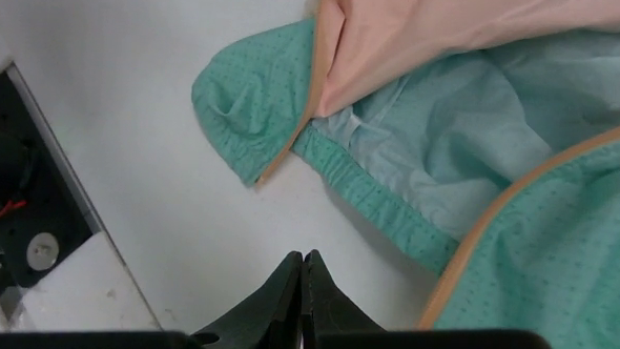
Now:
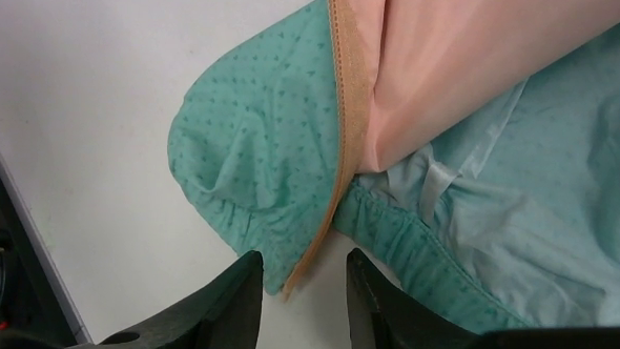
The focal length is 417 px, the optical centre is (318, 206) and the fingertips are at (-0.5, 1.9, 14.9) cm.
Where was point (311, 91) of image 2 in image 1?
[294, 69]
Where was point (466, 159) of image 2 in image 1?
[370, 120]
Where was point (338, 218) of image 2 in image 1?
[296, 144]
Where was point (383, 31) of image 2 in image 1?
[337, 44]
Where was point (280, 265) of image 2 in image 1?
[256, 169]
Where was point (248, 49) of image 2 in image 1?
[257, 39]
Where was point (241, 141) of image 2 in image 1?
[247, 90]
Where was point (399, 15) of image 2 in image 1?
[347, 38]
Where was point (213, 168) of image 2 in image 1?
[226, 104]
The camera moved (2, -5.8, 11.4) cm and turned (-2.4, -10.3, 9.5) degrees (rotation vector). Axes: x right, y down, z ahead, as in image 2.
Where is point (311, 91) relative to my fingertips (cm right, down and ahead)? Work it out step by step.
Same point in image 1: (294, 69)
Lens distortion: small
Without the rotation = (294, 69) rotated by (2.4, 10.3, -9.5) degrees = (345, 49)
Parallax in y = 49 - 91 = -42 px
Pixels from centre = 49 - 206 = -157 px
Depth = (focal length · move down - pixels from centre · move ahead) / parallax = (417 · (-5.8) - (-157) · 11.4) / (-42) = (-2418.6 - (-1789.8)) / (-42) = -628.8 / (-42) = 15.0 cm
Right of the camera = (x - centre x) · depth / focal length = (311 - 318) · 15.0 / 417 = -0.3 cm
Down from the camera = (y - centre y) · depth / focal length = (91 - 206) · 15.0 / 417 = -4.1 cm
Offset = (right, down, depth) - fingertips = (-0.3, -4.1, 15.0) - (-0.5, 1.9, 14.9) = (0.2, -6.0, 0.1) cm
Would the fingertips close on that exact spot? no
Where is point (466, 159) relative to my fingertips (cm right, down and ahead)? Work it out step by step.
Same point in image 1: (370, 120)
Lens distortion: small
Without the rotation = (370, 120) rotated by (2.4, 10.3, -9.5) degrees = (432, 84)
Parallax in y = 84 - 159 = -75 px
Pixels from centre = 84 - 206 = -122 px
Depth = (focal length · move down - pixels from centre · move ahead) / parallax = (417 · (-5.8) - (-122) · 11.4) / (-75) = (-2418.6 - (-1390.8)) / (-75) = -1027.8 / (-75) = 13.7 cm
Right of the camera = (x - centre x) · depth / focal length = (466 - 318) · 13.7 / 417 = 4.9 cm
Down from the camera = (y - centre y) · depth / focal length = (159 - 206) · 13.7 / 417 = -1.5 cm
Offset = (right, down, depth) - fingertips = (4.9, -1.5, 13.7) - (-0.5, 1.9, 14.9) = (5.4, -3.4, -1.2) cm
Would the fingertips close on that exact spot? no
